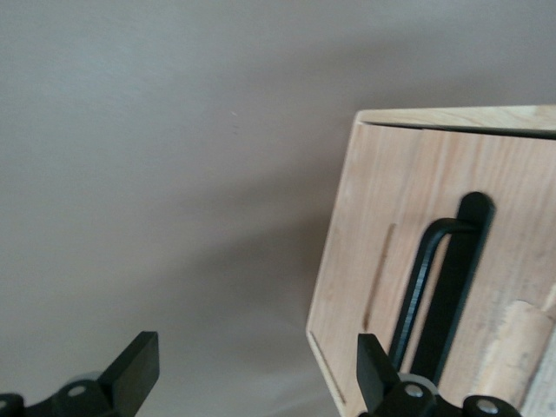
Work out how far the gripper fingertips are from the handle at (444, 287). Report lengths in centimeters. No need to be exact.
15 centimeters.

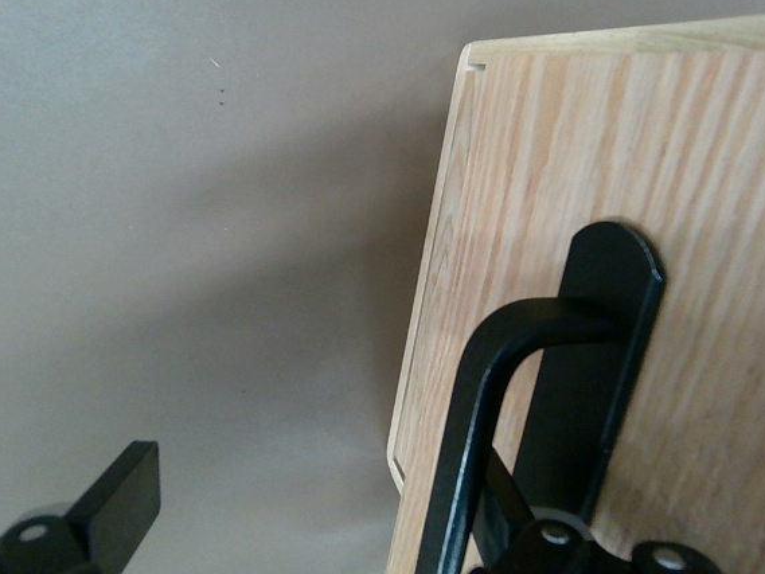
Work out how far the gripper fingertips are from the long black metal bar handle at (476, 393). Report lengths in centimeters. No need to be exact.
6 centimeters.

